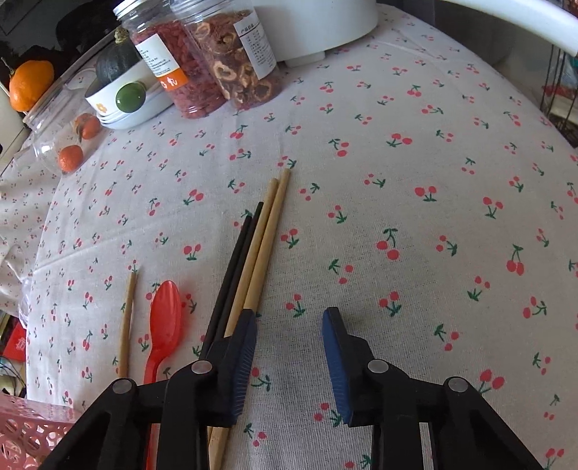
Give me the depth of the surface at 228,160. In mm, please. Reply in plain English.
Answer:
Looking through the camera, the surface at 228,160 is about 194 mm away.
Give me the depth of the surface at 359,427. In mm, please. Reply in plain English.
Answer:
Looking through the camera, the surface at 359,427 is about 99 mm away.
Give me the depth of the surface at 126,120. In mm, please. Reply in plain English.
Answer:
Looking through the camera, the surface at 126,120 is about 248 mm away.
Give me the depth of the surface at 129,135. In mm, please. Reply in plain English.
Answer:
Looking through the camera, the surface at 129,135 is about 271 mm away.
